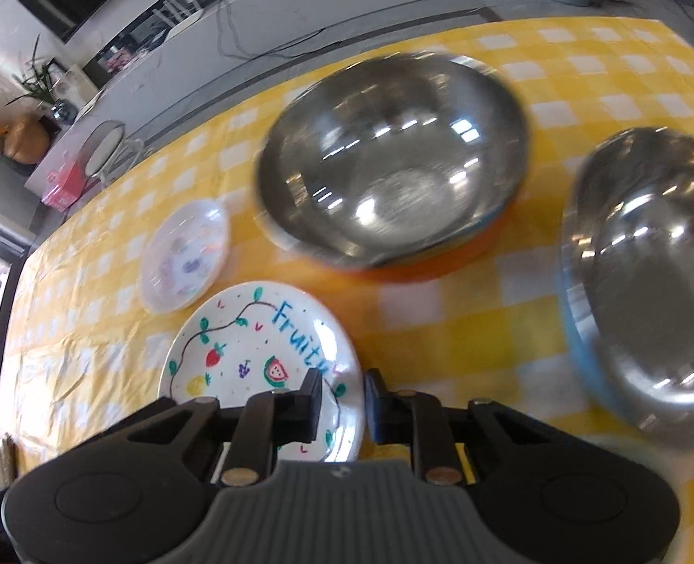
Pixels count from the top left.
> At what distance from the camera does the spot at pixel (x=374, y=361) appear?
16.9 cm
> At what distance from the camera does the spot at pixel (x=62, y=263) appear?
37.2 cm
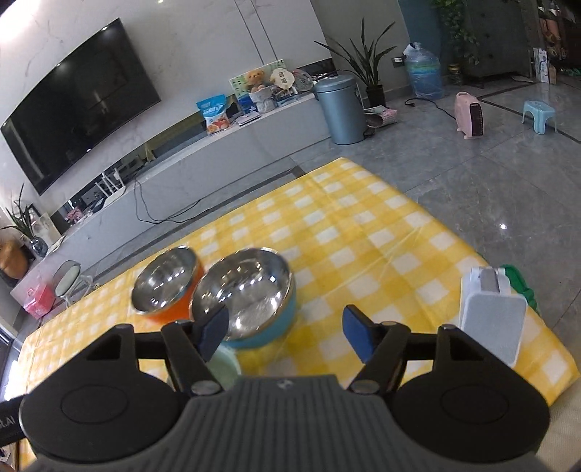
> At what distance from the camera does the spot at pixel (x=216, y=237) appear?
50.3 cm
> At what distance from the camera does the spot at pixel (x=346, y=118) appear?
138.2 cm
